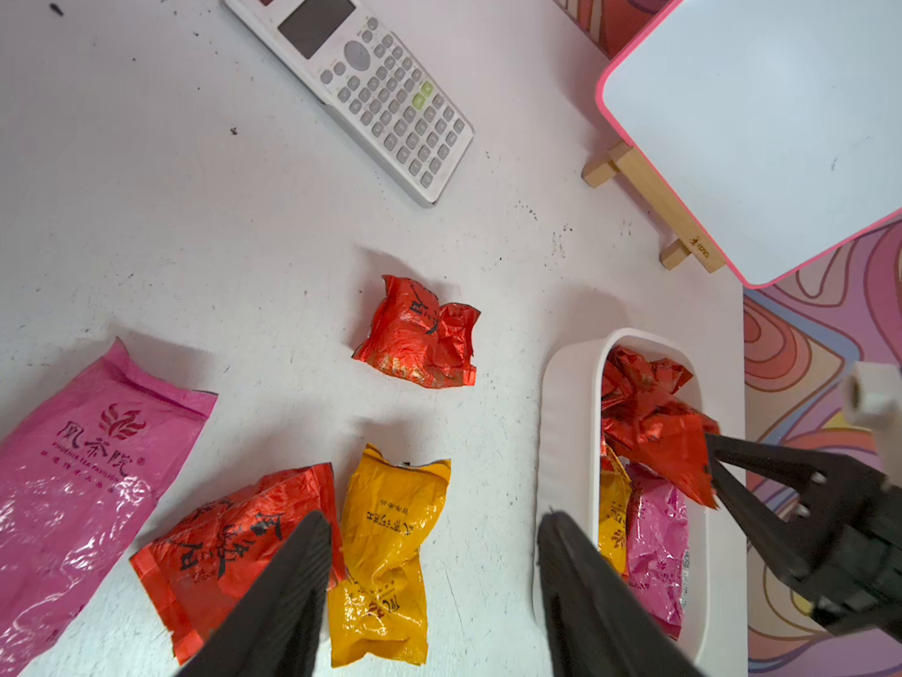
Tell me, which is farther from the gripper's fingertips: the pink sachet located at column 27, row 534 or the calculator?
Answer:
calculator
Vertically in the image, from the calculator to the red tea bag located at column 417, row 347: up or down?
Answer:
down
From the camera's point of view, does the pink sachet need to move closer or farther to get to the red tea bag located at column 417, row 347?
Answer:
farther
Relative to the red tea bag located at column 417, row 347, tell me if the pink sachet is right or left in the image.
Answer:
left
